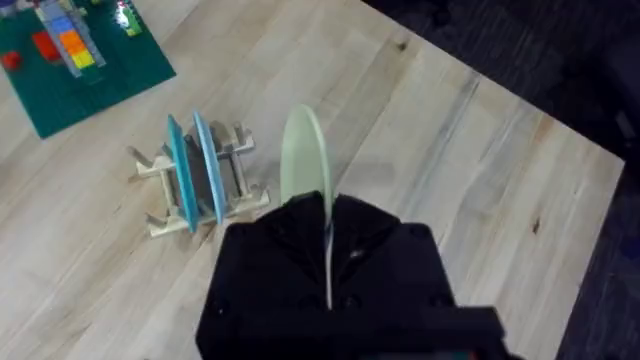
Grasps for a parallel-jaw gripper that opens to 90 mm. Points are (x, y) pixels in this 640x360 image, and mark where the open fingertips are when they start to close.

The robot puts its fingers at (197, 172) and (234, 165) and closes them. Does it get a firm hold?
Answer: Yes

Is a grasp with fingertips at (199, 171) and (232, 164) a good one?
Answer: Yes

